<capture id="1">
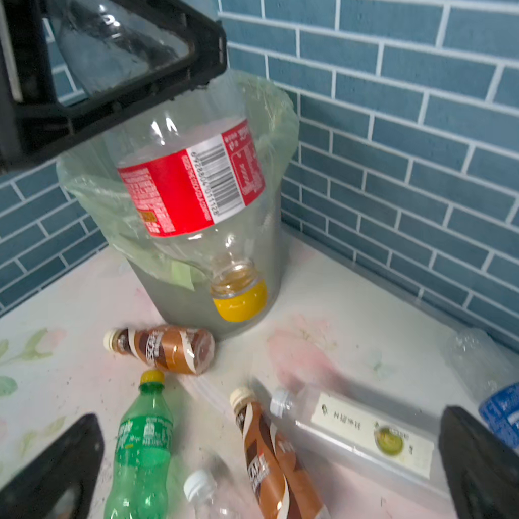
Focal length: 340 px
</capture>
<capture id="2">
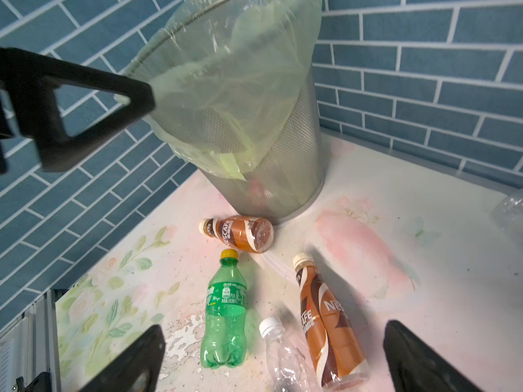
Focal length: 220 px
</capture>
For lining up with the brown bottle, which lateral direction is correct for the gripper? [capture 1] left
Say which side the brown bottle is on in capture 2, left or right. right
